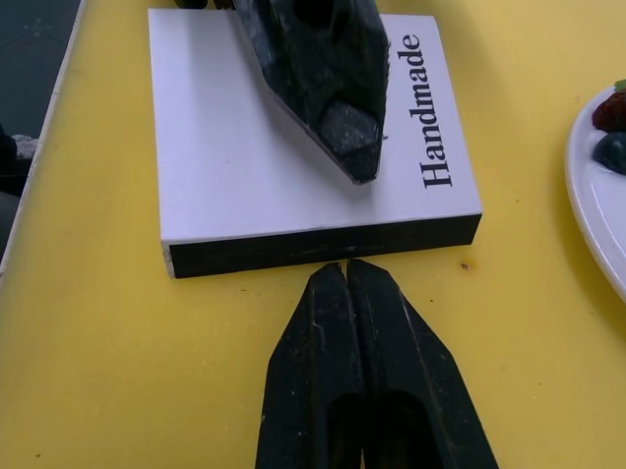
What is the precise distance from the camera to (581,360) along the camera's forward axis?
0.101 metres

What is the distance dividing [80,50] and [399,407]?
138mm

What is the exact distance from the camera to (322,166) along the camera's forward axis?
99 millimetres

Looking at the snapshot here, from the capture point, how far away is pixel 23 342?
85 mm

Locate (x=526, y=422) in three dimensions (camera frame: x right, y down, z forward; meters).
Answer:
(0.052, 0.046, 0.093)

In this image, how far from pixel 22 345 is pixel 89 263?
2.2 cm

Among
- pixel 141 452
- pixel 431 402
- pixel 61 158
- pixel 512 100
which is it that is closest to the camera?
pixel 431 402

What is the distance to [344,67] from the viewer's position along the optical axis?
0.263 feet

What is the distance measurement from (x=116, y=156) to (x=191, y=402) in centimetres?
7.0

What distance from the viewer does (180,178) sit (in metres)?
0.094

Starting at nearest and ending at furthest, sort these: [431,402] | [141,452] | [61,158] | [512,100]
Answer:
[431,402] → [141,452] → [61,158] → [512,100]

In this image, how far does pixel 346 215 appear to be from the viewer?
96 millimetres

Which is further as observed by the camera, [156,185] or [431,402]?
[156,185]

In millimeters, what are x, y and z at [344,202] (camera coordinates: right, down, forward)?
(8, -8, 97)

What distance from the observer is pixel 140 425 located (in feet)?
0.272

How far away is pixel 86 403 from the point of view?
0.083 meters

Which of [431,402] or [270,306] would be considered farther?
[270,306]

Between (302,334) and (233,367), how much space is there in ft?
0.091

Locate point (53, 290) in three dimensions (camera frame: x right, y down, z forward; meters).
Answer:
(-0.062, 0.013, 0.091)

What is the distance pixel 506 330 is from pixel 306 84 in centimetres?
8.2

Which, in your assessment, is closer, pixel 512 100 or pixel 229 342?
pixel 229 342

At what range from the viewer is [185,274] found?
9.7cm

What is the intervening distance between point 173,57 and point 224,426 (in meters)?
0.097
